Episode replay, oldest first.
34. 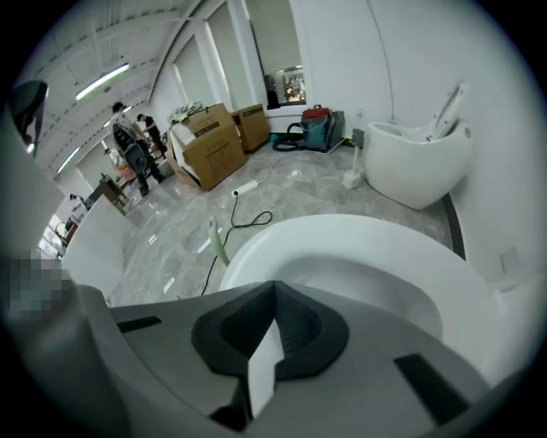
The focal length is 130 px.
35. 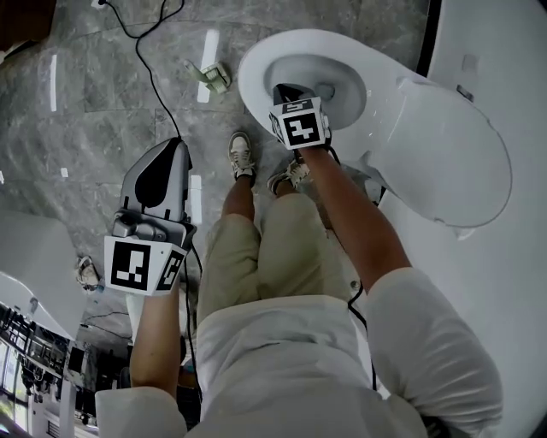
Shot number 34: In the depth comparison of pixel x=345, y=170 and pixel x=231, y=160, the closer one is pixel x=345, y=170.
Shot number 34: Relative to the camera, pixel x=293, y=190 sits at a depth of 3.1 feet.
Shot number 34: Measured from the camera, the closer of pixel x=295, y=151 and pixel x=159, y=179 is pixel x=295, y=151.
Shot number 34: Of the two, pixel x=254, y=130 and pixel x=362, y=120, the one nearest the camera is pixel x=362, y=120.
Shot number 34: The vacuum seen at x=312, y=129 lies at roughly 3.8 feet from the camera.
